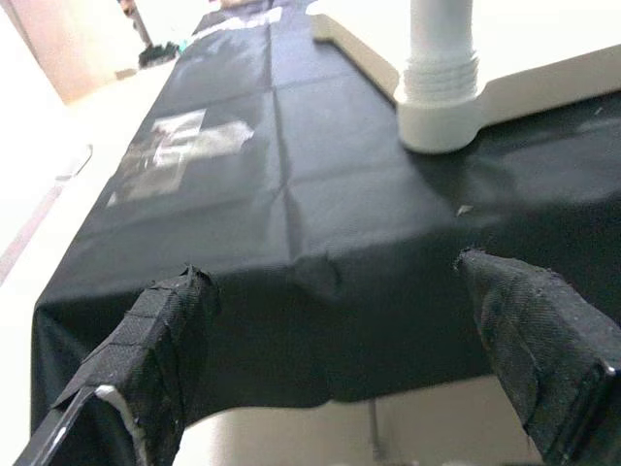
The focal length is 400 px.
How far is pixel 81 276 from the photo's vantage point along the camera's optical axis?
0.25 metres

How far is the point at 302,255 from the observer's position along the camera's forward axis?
0.23 m

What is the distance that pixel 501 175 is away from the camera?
0.24 meters

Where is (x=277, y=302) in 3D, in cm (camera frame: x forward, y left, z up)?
(22.6, 2.1, -4.1)

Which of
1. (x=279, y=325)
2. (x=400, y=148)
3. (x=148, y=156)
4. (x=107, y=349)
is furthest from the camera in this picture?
(x=148, y=156)

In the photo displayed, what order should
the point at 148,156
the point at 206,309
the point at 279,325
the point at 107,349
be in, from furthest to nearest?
the point at 148,156 > the point at 279,325 > the point at 206,309 > the point at 107,349

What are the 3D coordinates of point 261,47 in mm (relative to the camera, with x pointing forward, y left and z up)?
(570, 74, 268)

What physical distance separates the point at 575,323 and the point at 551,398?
0.045ft

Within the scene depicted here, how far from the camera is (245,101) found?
1.398 ft

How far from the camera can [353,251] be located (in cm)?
22.3

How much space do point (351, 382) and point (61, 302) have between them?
18.2cm

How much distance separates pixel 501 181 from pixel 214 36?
1.984ft

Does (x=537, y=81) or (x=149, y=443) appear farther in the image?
(x=537, y=81)

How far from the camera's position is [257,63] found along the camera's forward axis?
51.7cm

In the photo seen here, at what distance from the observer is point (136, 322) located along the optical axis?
71 millimetres

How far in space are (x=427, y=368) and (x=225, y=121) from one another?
296 millimetres

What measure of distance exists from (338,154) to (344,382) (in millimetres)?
164

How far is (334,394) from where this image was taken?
24.7 cm

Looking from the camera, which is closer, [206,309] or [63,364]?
[206,309]

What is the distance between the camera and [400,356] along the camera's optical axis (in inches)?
9.17

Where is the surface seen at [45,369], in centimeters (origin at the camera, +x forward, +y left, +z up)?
(23.2, 15.9, -8.2)

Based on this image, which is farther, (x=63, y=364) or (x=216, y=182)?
(x=216, y=182)

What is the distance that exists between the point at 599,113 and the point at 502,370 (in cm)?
26.3
